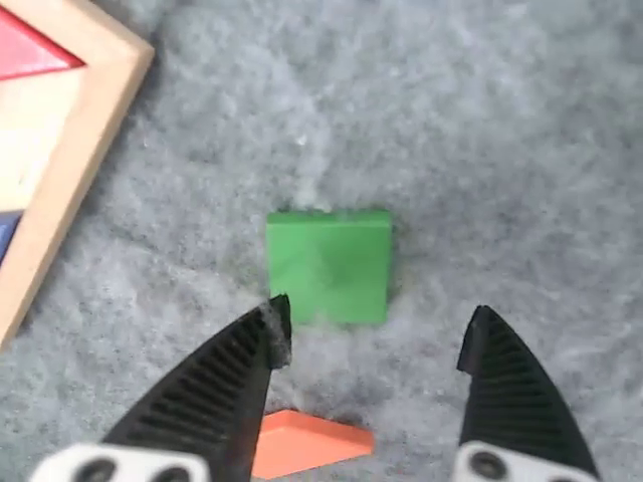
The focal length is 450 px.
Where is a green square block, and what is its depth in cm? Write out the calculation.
Position in the image: (329, 260)
Edge pixels: (268, 267), (389, 267)
Span in the image = 389 − 268 = 121 px
Physical span ≈ 3.6 cm
Depth = focal length × physical span / span in the image = 450 × 3.6 / 121 = 13.4 cm
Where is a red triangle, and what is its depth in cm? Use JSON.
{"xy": [27, 54], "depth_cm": 11.1}
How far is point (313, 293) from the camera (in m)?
0.14
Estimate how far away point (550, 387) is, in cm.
9.4
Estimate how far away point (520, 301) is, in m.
0.14
